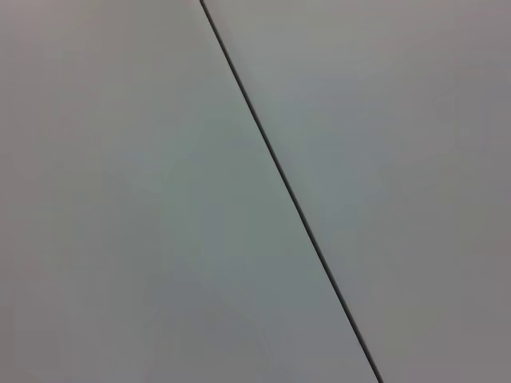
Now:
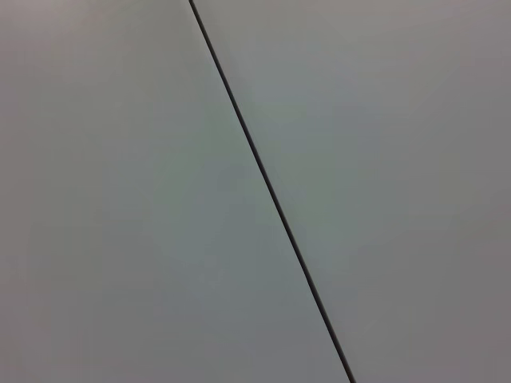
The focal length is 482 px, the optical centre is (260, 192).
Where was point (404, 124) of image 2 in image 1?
[384, 77]
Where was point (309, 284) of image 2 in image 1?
[301, 220]
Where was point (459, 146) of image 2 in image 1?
[433, 95]
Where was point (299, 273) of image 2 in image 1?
[292, 211]
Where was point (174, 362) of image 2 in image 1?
[183, 291]
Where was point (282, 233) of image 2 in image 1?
[276, 176]
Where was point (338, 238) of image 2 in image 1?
[327, 180]
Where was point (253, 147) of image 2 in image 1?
[246, 100]
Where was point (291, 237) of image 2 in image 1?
[284, 180]
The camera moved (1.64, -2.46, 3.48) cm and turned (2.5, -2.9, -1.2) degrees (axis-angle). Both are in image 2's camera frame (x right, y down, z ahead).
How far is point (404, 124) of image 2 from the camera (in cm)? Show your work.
Match in image 1: (384, 77)
Lens distortion: small
Without the rotation = (384, 77) rotated by (-2.5, 2.9, 1.2) degrees = (411, 100)
Shift in y = 100 - 124 = -24 px
Pixels from centre = 100 - 192 = -92 px
Depth = (focal length * move down - pixels from centre * move ahead) / shift = (482 * (-2.46) - (-92) * 3.48) / (-24) = (-1185.72 - (-320.16)) / (-24) = -865.56 / (-24) = 36.1 cm
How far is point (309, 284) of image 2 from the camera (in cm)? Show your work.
Match in image 1: (301, 220)
Lens distortion: small
Without the rotation = (301, 220) rotated by (-2.5, 2.9, 1.2) degrees = (325, 243)
Shift in y = 243 - 284 = -41 px
Pixels from centre = 243 - 192 = 51 px
Depth = (focal length * move down - pixels from centre * move ahead) / shift = (482 * (-2.46) - 51 * 3.48) / (-41) = (-1185.72 - 177.48) / (-41) = -1363.2 / (-41) = 33.2 cm
